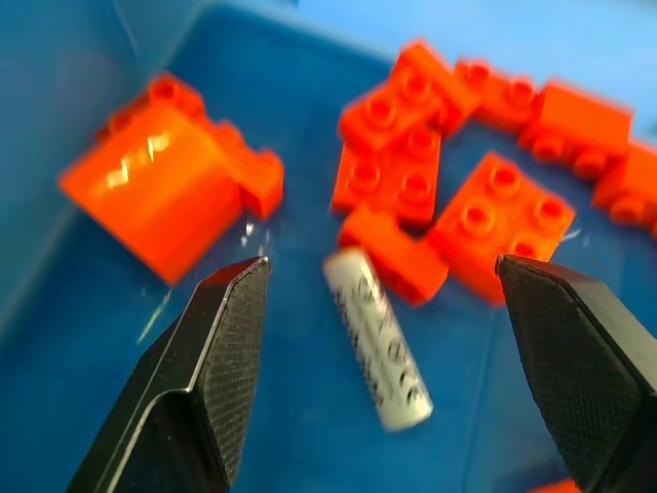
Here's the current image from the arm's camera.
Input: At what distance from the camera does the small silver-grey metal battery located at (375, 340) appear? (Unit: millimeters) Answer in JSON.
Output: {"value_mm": 108}
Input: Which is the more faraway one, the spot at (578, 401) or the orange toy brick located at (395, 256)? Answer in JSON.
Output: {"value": "orange toy brick located at (395, 256)"}
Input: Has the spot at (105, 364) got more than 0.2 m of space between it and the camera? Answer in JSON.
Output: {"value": false}
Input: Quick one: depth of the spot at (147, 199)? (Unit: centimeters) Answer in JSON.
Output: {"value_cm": 9}
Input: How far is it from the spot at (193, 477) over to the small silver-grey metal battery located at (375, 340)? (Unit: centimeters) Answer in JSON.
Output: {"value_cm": 6}
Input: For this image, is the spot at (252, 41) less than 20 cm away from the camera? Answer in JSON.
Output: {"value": true}
